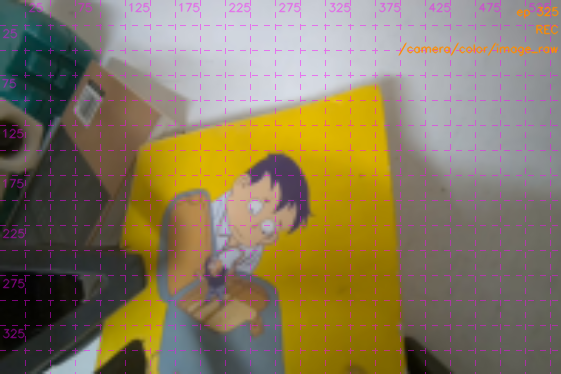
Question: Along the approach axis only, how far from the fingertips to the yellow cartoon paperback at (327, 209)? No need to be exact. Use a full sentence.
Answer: In the gripper's forward direction, the gap from the tips to the yellow cartoon paperback at (327, 209) measures 27 millimetres.

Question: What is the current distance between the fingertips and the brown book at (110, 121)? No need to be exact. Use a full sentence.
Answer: The distance from the fingertips to the brown book at (110, 121) is 189 millimetres.

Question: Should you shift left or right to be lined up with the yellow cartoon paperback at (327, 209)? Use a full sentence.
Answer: Horizontally, the yellow cartoon paperback at (327, 209) is offset from the gripper to the right.

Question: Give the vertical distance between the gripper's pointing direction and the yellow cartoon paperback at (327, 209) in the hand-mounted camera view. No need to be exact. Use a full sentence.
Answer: In the gripper's own frame, the yellow cartoon paperback at (327, 209)'s up/down displacement from the approach line is 44 millimetres up.

